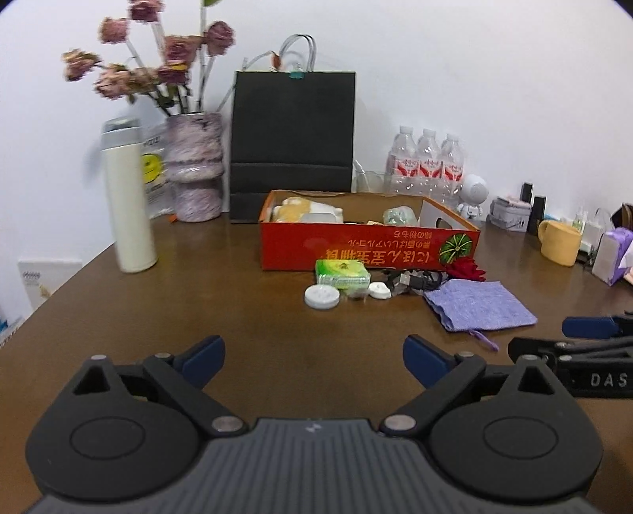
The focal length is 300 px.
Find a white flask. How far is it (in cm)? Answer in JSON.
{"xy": [127, 198], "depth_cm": 34.6}
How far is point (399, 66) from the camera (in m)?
0.579
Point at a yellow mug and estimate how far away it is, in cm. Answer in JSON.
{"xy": [560, 241], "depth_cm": 47.1}
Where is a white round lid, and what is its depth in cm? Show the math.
Location: (321, 297)
Edges: (303, 297), (340, 297)
Span in the image = 340 - 303 = 37 px
Actual span ~ 4.2 cm
Distance from the camera = focal length * actual span / span in the image = 300 * 4.2 / 37 = 34.1 cm
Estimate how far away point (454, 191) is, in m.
0.676
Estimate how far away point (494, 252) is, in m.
0.528
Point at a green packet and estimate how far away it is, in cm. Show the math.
Location: (342, 273)
Edges: (315, 274), (369, 274)
Span in the image = 369 - 315 = 54 px
Actual span ~ 6.8 cm
Distance from the camera = focal length * actual span / span in the image = 300 * 6.8 / 54 = 37.8 cm
